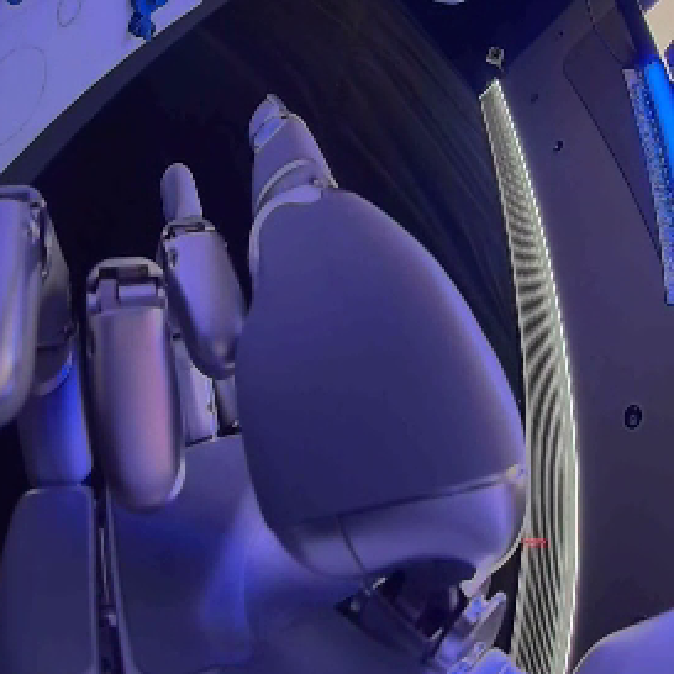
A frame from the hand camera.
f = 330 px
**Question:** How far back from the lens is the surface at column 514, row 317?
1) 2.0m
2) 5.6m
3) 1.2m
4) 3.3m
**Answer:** 1

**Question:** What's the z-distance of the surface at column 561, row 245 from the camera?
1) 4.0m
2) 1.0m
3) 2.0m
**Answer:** 3

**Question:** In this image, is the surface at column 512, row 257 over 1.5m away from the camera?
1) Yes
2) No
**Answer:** 1

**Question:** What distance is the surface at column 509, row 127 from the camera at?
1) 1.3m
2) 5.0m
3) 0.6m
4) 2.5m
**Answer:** 4

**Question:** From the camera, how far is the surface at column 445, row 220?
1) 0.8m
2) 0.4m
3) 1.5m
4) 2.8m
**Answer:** 3

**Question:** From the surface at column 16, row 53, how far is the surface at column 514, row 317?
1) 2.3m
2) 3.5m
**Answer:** 1

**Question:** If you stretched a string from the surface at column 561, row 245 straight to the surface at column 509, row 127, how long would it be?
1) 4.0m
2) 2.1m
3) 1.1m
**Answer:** 3

